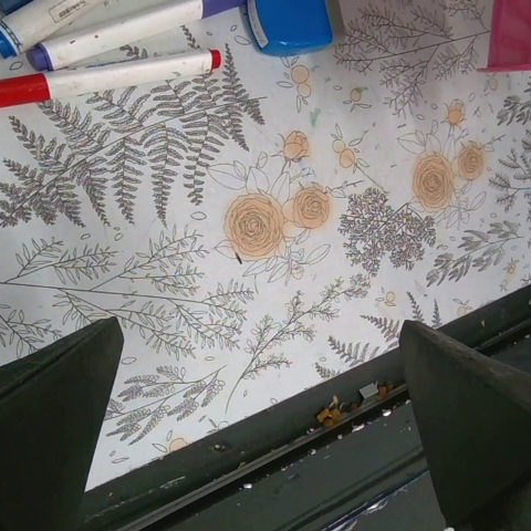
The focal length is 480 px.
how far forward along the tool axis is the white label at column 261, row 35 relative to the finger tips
About 19.3 centimeters
